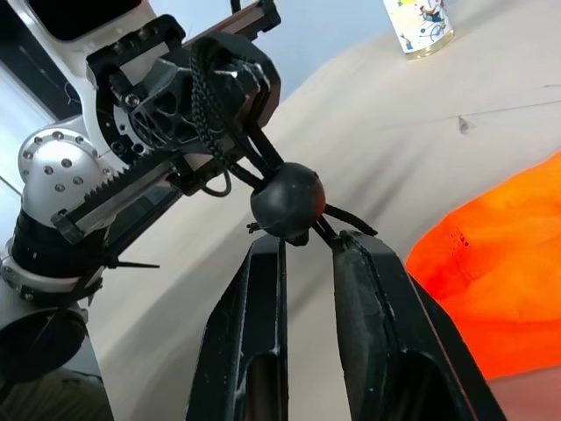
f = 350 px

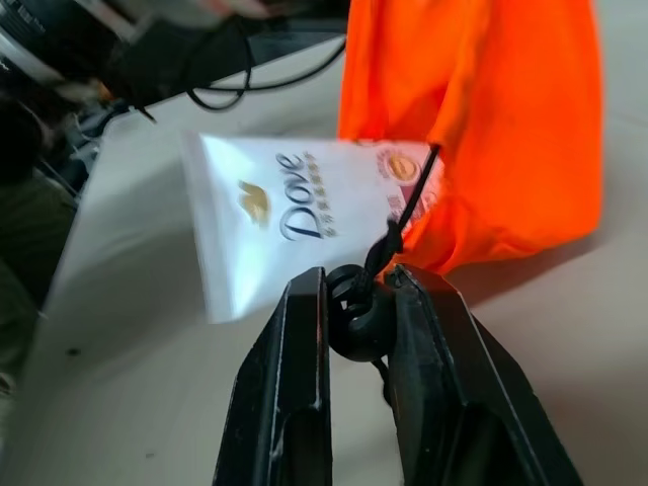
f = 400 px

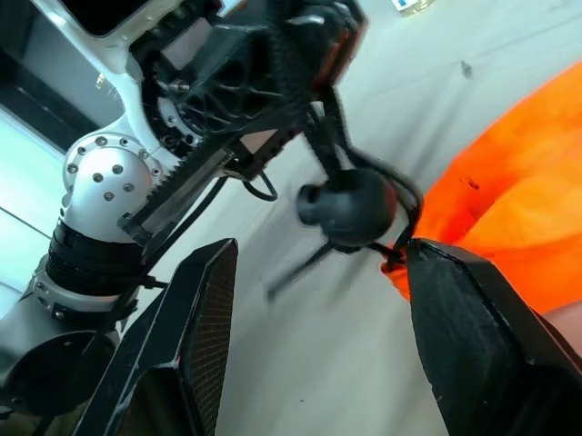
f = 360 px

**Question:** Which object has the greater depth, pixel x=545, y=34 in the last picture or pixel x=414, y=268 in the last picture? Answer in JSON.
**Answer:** {"answer": "pixel x=545, y=34 in the last picture"}

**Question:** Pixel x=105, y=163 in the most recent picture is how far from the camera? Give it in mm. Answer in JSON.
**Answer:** {"answer_mm": 202}

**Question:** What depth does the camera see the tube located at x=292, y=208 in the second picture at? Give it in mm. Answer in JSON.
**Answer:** {"answer_mm": 126}

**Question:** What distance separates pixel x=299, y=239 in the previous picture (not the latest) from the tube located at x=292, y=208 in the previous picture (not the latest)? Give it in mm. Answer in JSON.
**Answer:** {"answer_mm": 11}

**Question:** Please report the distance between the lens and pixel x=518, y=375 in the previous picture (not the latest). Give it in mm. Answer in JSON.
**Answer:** {"answer_mm": 63}

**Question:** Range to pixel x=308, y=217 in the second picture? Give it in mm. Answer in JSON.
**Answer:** {"answer_mm": 125}

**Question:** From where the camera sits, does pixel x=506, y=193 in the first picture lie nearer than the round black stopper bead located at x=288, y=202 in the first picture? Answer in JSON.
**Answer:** {"answer": false}

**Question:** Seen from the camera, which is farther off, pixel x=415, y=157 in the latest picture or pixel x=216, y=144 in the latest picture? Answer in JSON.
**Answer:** {"answer": "pixel x=415, y=157 in the latest picture"}

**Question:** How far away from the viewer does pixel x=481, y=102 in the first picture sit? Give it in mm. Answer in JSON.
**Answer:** {"answer_mm": 318}

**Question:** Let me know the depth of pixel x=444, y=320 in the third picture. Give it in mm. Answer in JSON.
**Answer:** {"answer_mm": 77}

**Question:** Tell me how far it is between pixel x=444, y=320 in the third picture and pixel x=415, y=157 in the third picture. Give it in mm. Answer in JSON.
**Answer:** {"answer_mm": 239}

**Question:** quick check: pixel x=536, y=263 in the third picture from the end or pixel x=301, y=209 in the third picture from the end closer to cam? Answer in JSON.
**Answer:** {"answer": "pixel x=301, y=209 in the third picture from the end"}

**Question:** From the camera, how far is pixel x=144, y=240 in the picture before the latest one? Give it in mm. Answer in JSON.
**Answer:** {"answer_mm": 306}

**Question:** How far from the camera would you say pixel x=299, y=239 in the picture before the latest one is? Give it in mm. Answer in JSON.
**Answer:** {"answer_mm": 122}

